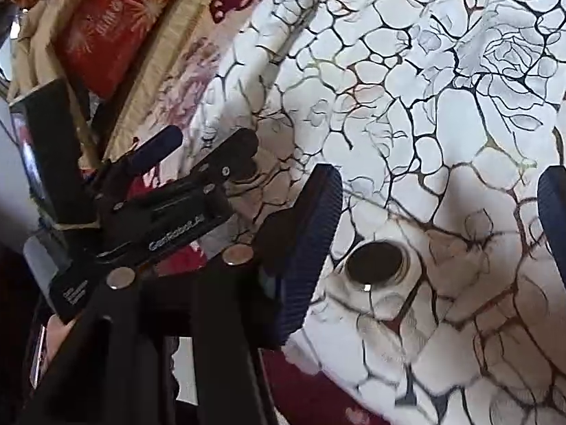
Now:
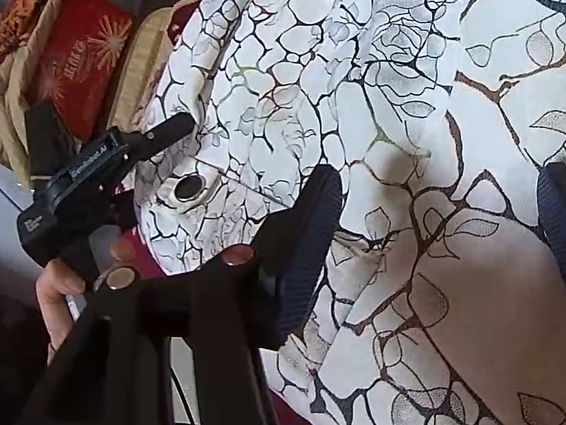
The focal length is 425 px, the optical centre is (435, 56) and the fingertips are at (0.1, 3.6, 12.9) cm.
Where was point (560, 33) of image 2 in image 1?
out of view
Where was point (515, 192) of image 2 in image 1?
out of view
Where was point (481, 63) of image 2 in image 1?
out of view
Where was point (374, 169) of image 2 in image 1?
[481, 173]
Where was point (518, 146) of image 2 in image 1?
out of view
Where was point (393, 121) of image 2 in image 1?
[502, 130]
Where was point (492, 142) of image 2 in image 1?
out of view
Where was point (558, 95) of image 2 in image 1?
out of view
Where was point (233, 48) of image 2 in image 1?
[308, 38]
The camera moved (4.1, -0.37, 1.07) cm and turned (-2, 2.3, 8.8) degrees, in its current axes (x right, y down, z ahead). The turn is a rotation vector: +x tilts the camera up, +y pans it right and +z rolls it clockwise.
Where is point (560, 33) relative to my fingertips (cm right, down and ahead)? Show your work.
In image 1: out of view, so can't triangulate
Depth ≈ 12.9 cm
Right of the camera = (x − centre x) × depth / focal length = (560 − 435) × 12.9 / 425 = 3.8 cm
Down from the camera = (y − centre y) × depth / focal length = (33 − 56) × 12.9 / 425 = -0.7 cm
From the fingertips = (right, down, depth) − fingertips = (3.8, -0.7, 12.9) − (0.1, 3.6, 12.9) = (3.7, -4.3, 0.0) cm
Would closing now pinch that exact spot? no
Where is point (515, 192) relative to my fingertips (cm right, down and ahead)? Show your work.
In image 1: out of view, so can't triangulate
Depth ≈ 12.3 cm
Right of the camera ≈ 2.4 cm
Down from the camera ≈ 4.1 cm
From the fingertips = (right, down, depth) − fingertips = (2.4, 4.1, 12.3) − (0.1, 3.6, 12.9) = (2.3, 0.5, -0.6) cm
Would closing now pinch that exact spot? maybe
